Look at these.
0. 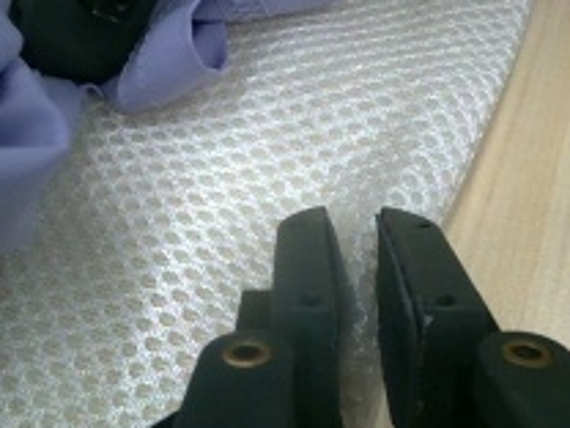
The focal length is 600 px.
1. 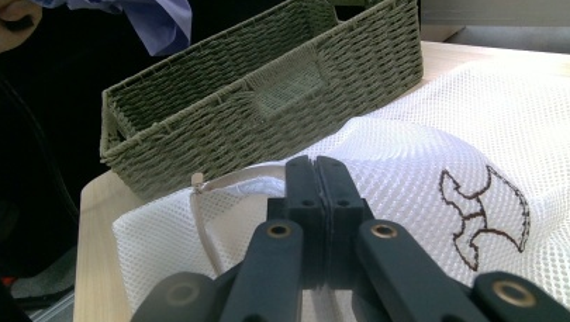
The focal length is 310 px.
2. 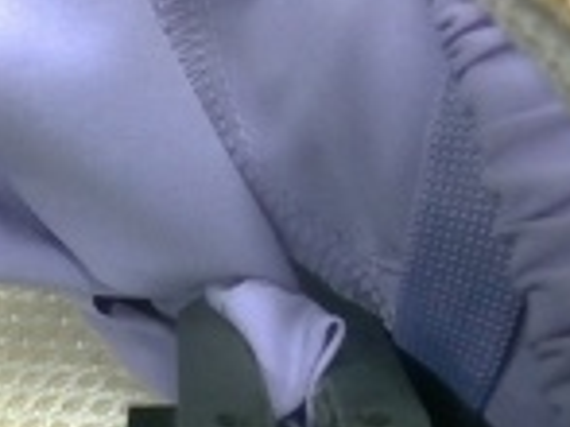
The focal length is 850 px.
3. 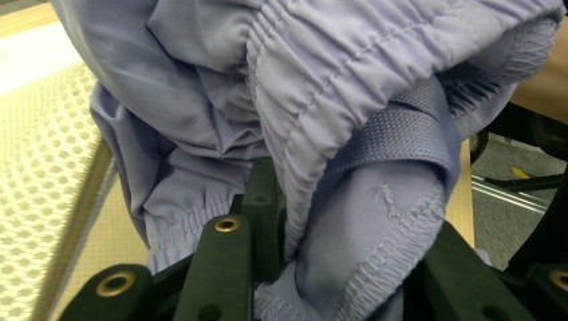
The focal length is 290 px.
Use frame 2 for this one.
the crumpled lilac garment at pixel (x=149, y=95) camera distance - 8.5 centimetres.
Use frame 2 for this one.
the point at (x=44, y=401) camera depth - 10.2 centimetres.
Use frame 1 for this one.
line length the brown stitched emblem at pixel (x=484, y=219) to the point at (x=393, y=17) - 27.2 centimetres.
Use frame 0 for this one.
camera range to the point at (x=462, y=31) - 15.0 centimetres.
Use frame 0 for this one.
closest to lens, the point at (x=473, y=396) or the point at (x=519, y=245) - The point at (x=473, y=396).
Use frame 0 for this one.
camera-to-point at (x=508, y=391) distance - 6.2 centimetres.
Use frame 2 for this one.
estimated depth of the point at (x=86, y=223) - 8.7 centimetres.
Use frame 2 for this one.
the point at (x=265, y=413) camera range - 7.9 centimetres.
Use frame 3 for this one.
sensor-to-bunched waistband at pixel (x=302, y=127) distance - 6.1 centimetres.
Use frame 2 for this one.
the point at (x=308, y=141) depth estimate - 8.8 centimetres.
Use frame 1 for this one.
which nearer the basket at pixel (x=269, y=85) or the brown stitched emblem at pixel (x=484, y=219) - The brown stitched emblem.
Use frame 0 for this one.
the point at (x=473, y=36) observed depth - 15.0 centimetres.
